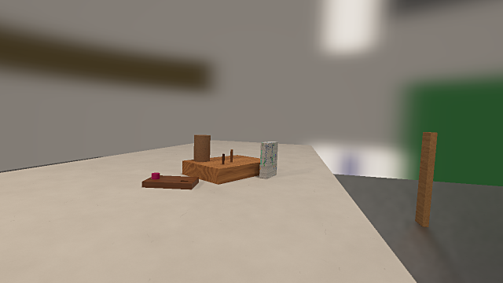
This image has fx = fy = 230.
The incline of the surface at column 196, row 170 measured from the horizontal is 90 deg.
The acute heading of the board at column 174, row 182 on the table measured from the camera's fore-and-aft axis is 89 deg.
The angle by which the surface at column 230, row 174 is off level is 90 deg.
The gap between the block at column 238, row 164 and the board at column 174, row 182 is 1.6 centimeters.
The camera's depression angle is 4 deg.
